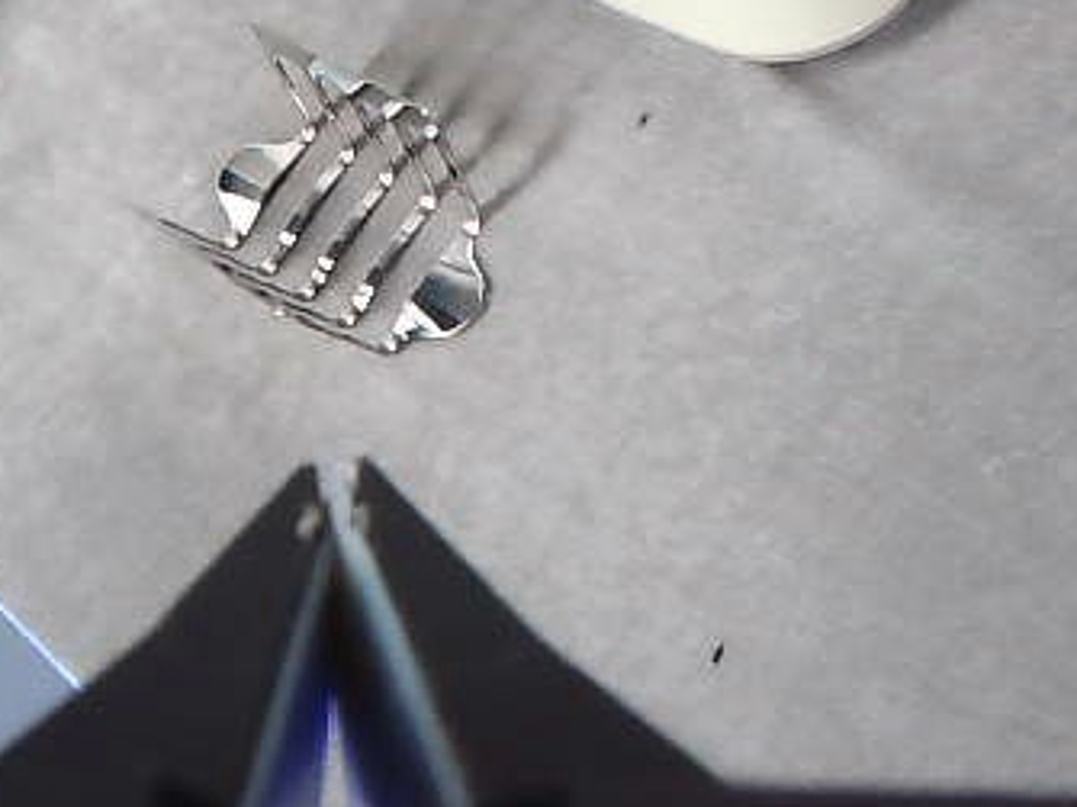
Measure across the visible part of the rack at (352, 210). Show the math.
Actual span ≈ 8.5 cm
Opposite edges: (292, 318), (414, 103)
Span in pixels = √((414 - 292)² + (318 - 103)²) = 247 px
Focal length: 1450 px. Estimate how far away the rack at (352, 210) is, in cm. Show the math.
Distance from the camera = focal length · actual span / span in pixels = 1450 · 8.5 / 247 = 49.9 cm
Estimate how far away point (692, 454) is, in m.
0.420
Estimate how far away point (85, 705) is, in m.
0.087
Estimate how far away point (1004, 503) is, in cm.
38.3
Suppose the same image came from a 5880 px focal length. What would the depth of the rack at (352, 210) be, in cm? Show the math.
Distance from the camera = focal length · actual span / span in pixels = 5880 · 8.5 / 247 = 202.3 cm
